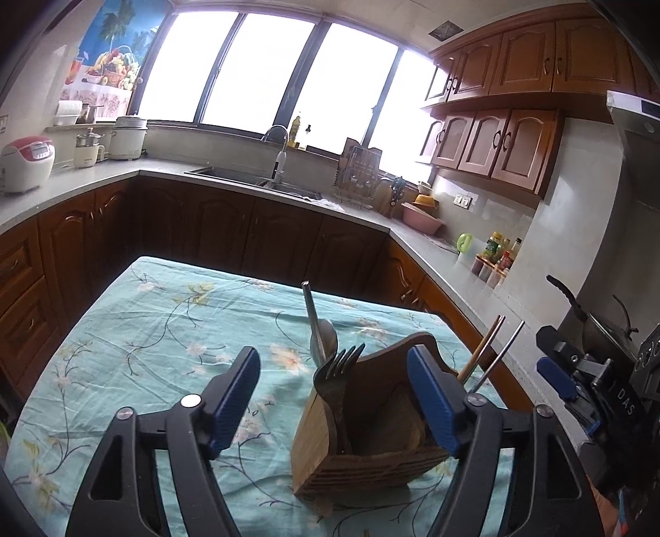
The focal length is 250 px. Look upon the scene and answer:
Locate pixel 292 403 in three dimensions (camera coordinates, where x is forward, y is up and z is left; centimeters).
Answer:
(29.2, -14.5, 4.8)

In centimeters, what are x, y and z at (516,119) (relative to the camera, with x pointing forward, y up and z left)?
(86.0, 83.5, -93.4)

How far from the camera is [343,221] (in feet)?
4.181

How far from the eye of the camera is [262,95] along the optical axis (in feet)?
4.538

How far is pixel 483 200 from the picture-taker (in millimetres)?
1410

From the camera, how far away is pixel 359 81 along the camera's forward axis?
1.418 meters

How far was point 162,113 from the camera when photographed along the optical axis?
1277 millimetres

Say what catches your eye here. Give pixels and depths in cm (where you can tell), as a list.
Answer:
- wooden utensil holder (363, 450)
- tap (280, 161): 145.0 cm
- dish rack (359, 174): 161.7 cm
- spoon (324, 335)
- rice cooker (27, 163)
- pink basin (420, 215): 162.9 cm

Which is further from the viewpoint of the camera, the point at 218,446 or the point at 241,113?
the point at 241,113

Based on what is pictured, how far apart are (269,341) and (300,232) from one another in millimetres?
957

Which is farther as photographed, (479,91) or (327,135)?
(327,135)

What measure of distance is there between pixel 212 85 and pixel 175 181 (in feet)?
2.968

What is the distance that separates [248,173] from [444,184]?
4.656 feet

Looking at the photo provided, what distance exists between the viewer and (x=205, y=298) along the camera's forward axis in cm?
40.3

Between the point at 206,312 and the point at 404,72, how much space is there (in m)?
2.140

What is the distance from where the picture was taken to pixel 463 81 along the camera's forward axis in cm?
115.0

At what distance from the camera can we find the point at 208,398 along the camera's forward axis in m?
0.073
